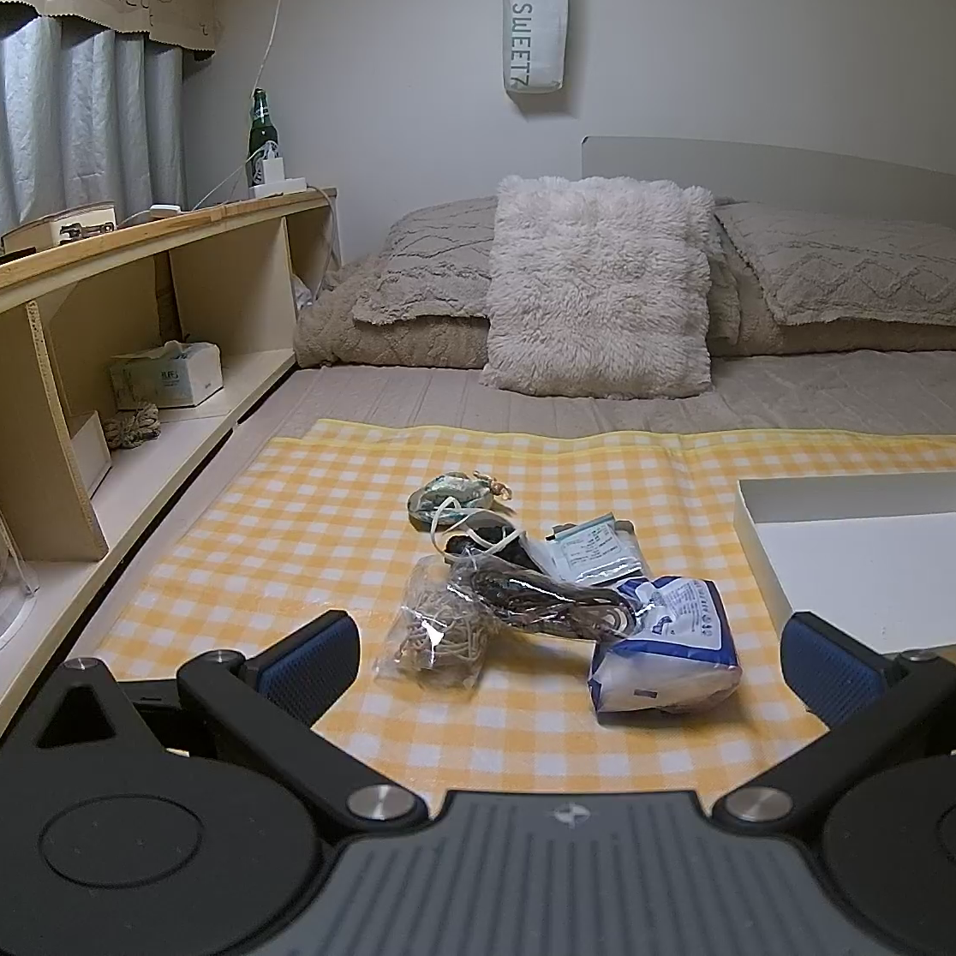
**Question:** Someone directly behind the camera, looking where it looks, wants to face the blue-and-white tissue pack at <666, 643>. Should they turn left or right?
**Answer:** Right.

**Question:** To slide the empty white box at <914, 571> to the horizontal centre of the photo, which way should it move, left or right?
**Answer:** Left.

